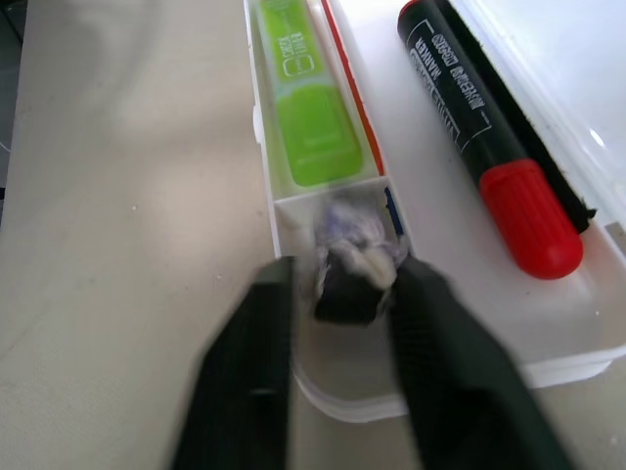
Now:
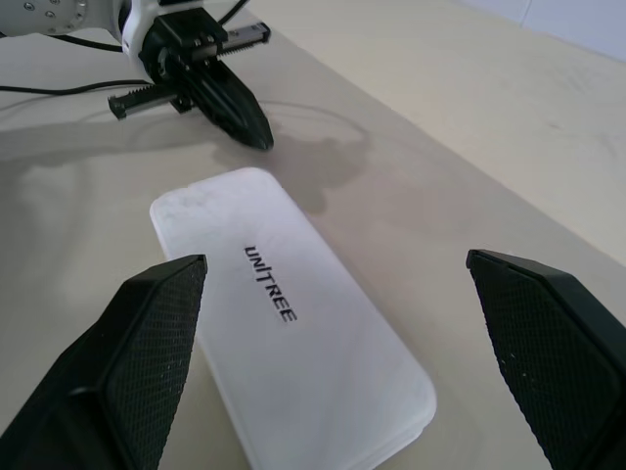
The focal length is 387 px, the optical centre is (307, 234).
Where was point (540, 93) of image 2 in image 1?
out of view
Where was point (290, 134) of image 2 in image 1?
out of view
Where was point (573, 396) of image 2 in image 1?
on the gripper
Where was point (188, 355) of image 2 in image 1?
on the gripper
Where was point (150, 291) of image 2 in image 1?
on the gripper
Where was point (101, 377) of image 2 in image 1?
on the gripper
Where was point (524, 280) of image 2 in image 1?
on the gripper
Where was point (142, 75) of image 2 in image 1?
out of view
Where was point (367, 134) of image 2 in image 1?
out of view
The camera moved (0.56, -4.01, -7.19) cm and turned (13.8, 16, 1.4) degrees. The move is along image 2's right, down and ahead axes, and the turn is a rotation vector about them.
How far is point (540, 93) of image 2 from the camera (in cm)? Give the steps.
In image 1: out of view, so can't triangulate
Estimated depth ~ 44.5 cm
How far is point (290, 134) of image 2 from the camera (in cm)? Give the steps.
In image 1: out of view, so can't triangulate
Estimated depth ~ 33.5 cm
